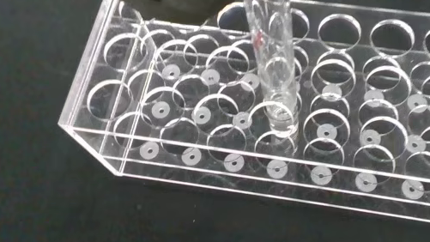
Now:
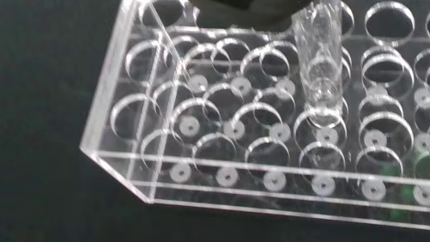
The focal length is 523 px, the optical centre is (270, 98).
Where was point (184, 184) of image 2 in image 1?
[151, 161]
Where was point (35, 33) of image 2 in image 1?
[23, 15]
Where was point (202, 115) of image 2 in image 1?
[172, 101]
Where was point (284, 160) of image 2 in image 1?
[241, 145]
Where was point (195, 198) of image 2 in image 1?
[161, 174]
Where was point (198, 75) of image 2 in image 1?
[172, 65]
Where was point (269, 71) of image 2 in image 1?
[235, 65]
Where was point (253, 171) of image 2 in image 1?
[215, 153]
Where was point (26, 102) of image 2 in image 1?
[11, 78]
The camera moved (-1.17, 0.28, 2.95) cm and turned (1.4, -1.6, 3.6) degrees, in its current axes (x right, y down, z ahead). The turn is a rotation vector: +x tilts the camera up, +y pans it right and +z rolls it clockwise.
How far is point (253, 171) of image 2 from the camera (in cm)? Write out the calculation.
Match in image 1: (215, 153)
Lens distortion: small
With the camera's turn undone = (215, 153) rotated by (-1.4, 1.6, -3.6) degrees = (234, 169)
Shift in x = 234 - 253 = -19 px
Pixels from centre = 234 - 270 = -36 px
Depth = (focal length · move right - pixels from centre · move ahead) / shift = (523 · (-1.17) - (-36) · 2.95) / (-19) = (-611.91 - (-106.2)) / (-19) = -505.71 / (-19) = 26.6 cm
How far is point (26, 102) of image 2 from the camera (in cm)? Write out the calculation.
Match in image 1: (11, 78)
Lens distortion: small
With the camera's turn undone = (11, 78) rotated by (-1.4, 1.6, -3.6) degrees = (29, 107)
Shift in y = 107 - 102 = 5 px, too small to triangulate
Depth ≈ 29.6 cm
